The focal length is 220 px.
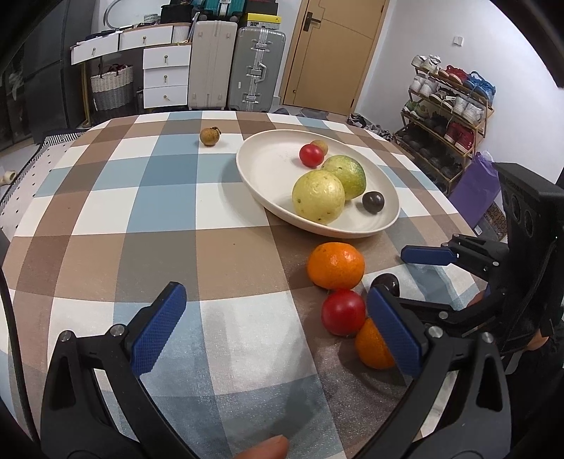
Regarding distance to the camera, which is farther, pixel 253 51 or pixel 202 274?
pixel 253 51

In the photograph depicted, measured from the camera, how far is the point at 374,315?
0.316 feet

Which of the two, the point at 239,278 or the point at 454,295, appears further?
the point at 454,295

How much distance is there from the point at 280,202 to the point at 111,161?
23.0cm

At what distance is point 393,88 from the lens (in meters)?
1.63

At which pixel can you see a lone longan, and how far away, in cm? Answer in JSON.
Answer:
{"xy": [209, 136], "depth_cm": 26.2}

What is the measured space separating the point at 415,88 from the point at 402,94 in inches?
19.58

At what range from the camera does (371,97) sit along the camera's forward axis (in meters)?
1.96

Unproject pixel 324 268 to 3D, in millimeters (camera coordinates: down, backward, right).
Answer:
(31, -138, 32)

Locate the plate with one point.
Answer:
(261, 190)

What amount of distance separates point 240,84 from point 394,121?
1.46 meters

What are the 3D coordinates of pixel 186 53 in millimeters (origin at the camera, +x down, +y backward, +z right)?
(-1125, -1040, -602)

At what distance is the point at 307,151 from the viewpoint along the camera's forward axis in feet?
0.86

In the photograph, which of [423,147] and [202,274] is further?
[423,147]

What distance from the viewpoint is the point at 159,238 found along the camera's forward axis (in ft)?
0.53

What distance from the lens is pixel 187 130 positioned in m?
0.30

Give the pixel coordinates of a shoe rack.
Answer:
[447,106]

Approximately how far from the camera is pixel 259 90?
138.1cm

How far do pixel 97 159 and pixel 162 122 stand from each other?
0.452 feet

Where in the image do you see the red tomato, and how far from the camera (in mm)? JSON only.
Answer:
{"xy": [343, 311], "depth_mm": 120}

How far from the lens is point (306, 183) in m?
0.18
